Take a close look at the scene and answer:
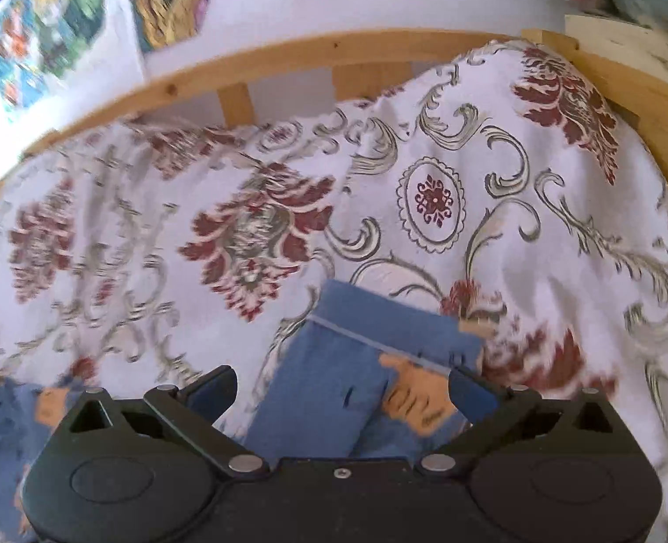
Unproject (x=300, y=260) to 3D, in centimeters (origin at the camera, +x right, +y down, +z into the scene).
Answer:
(-2.8, -0.9, 28.0)

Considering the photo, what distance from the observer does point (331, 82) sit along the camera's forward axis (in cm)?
45.3

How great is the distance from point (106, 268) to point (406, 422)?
0.396m

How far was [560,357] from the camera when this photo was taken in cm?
15.4

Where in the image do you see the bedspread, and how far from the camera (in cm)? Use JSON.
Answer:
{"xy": [492, 170], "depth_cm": 24.0}

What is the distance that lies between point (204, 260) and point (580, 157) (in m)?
0.360

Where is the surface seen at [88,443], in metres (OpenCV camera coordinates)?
(-0.054, 0.036, 0.049)

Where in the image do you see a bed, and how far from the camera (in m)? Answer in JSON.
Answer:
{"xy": [536, 232], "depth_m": 0.201}

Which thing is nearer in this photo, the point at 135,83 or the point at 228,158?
the point at 228,158

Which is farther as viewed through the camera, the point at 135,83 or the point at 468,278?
the point at 135,83

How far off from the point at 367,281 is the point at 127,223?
1.149 feet

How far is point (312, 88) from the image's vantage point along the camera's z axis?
0.464 m

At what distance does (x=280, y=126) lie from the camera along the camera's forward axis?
1.467 feet

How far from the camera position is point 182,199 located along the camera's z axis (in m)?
0.387

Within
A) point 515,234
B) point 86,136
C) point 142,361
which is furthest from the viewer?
point 86,136

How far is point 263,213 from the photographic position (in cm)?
30.6

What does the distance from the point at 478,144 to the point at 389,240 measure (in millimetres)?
121

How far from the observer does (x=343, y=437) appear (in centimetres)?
16.7

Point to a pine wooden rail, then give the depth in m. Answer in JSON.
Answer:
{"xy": [294, 61], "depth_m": 0.433}

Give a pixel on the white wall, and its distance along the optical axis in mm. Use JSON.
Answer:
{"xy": [259, 22], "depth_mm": 431}

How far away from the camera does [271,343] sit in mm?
229
